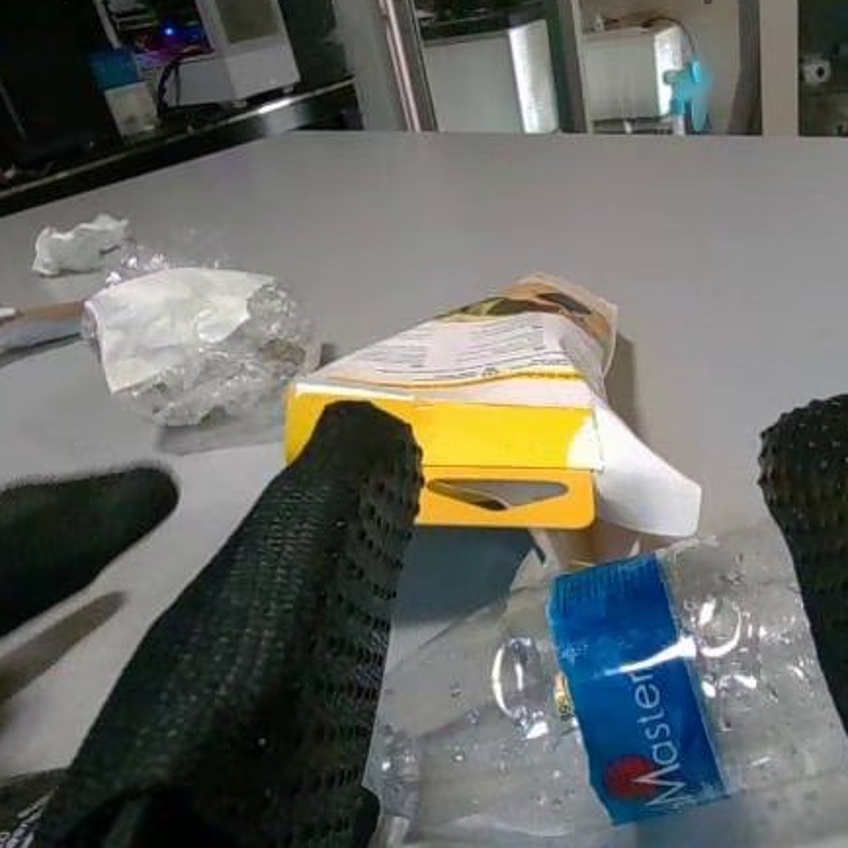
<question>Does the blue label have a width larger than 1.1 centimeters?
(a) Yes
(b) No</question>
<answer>(a)</answer>
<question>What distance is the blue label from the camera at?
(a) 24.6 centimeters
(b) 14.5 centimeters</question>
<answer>(b)</answer>
